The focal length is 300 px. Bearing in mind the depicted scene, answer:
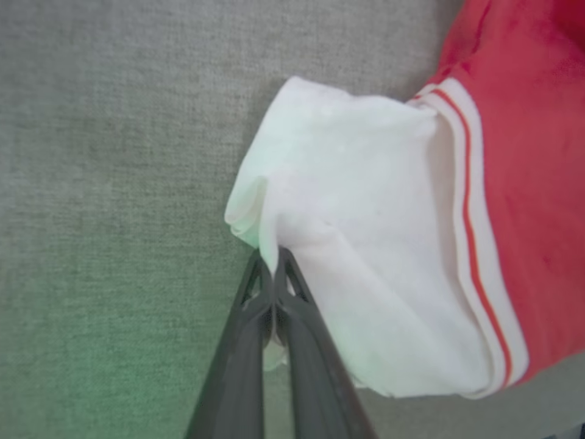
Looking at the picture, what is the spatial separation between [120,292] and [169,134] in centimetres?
5.1

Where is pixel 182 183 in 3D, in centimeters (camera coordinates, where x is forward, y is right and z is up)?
(9.0, -3.4, 1.1)

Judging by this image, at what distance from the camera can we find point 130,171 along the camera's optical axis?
0.280ft

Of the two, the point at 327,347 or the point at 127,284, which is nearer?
the point at 327,347

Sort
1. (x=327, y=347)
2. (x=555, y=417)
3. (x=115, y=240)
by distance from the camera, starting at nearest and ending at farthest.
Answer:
(x=327, y=347) → (x=115, y=240) → (x=555, y=417)

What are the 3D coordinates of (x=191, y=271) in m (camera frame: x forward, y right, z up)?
(0.094, -0.033, -0.017)

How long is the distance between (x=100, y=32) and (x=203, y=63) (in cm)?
3.0

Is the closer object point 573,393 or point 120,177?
point 120,177

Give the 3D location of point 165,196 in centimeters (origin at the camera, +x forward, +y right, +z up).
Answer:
(8.9, -3.9, 0.7)

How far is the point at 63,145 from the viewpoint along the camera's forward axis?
0.079m

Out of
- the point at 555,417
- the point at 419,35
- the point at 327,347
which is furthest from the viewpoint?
the point at 555,417

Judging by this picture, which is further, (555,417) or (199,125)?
(555,417)

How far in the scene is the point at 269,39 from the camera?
0.097 m

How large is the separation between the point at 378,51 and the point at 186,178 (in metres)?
0.085

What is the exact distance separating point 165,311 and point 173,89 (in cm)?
6.9

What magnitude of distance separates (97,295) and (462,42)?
15.9 centimetres

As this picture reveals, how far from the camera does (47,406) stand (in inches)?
3.40

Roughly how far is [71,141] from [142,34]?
38mm

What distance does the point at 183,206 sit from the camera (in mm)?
91

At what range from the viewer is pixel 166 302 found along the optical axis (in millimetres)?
93

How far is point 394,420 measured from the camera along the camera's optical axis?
13.4cm

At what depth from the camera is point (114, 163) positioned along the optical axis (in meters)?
0.084

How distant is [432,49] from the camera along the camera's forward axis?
0.118 meters
